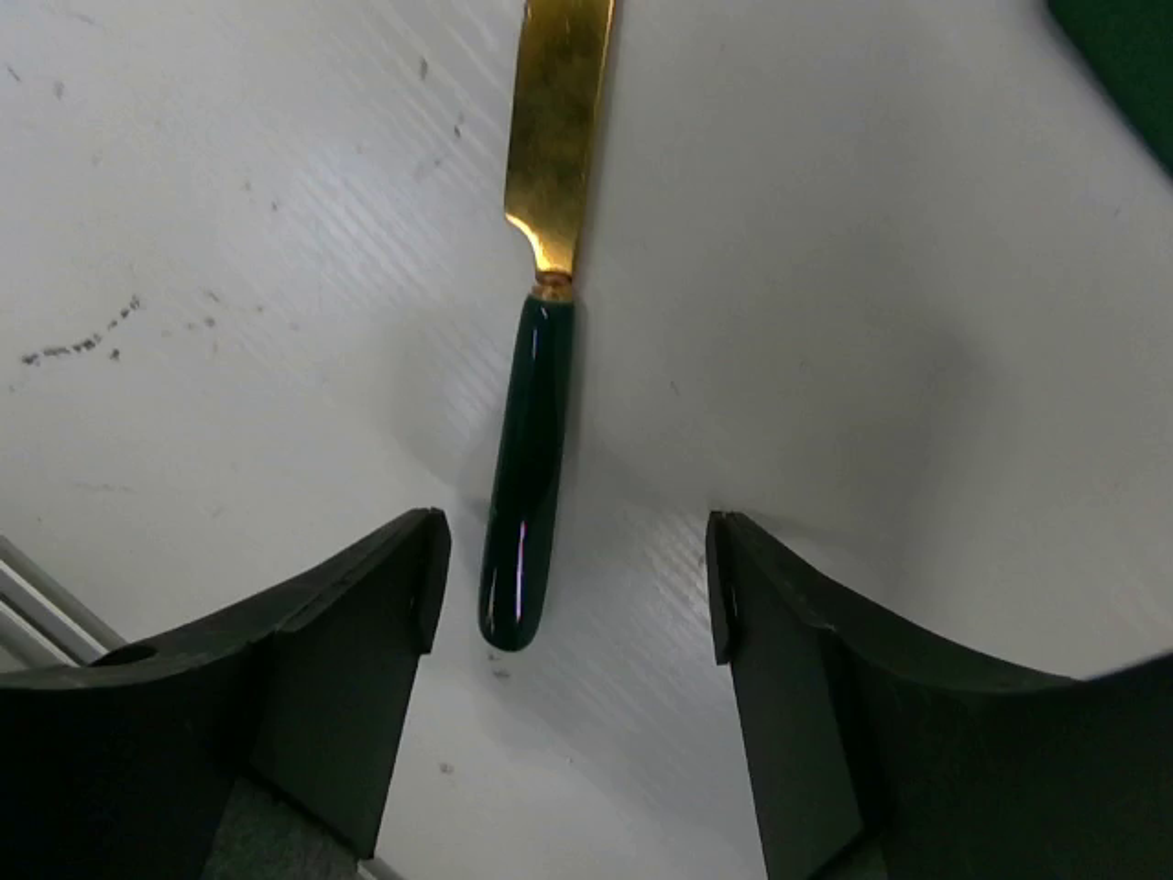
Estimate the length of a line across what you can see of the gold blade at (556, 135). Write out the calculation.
Actual size: about 1.5 cm
Edges: (512, 129), (592, 140)
Size in pixels = sqrt((592 - 512)^2 + (140 - 129)^2) = 81 px
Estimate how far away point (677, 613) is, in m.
0.161
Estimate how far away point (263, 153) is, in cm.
14.1
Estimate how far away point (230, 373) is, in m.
0.160
